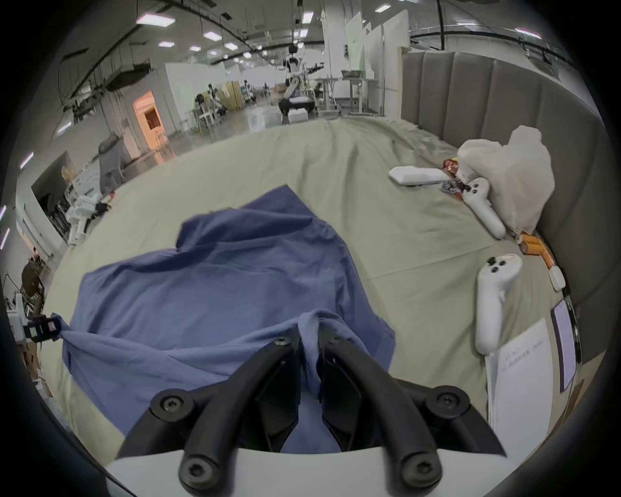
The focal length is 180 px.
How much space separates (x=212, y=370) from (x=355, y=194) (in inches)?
11.99

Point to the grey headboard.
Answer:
(524,110)

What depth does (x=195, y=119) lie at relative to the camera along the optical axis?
396.2 cm

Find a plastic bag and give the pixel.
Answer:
[510,174]

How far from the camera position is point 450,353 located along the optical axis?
12.7 centimetres

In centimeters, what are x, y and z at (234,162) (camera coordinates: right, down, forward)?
(-21.7, -24.4, 45.3)

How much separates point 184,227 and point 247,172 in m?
0.231

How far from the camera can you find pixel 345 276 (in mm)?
185

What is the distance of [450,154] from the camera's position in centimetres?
37.5

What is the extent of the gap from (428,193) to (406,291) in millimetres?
209

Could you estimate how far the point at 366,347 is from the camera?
140mm

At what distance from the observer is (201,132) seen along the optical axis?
363.2cm

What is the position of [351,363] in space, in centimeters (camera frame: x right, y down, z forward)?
(1.7, 4.8, 6.6)

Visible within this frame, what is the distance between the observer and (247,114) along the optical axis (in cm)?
394.6

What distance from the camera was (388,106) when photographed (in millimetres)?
2126

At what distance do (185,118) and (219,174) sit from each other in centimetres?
681.6

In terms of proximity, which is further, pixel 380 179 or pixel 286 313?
pixel 380 179

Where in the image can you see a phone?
(566, 342)

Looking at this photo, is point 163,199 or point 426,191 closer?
point 426,191

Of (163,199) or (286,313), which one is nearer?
(286,313)
